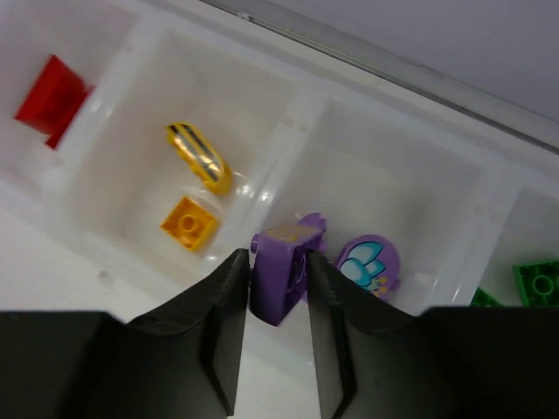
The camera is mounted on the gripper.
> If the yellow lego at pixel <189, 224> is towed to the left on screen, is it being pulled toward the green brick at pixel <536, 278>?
no
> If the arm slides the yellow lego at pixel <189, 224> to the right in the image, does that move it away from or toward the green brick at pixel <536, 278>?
toward
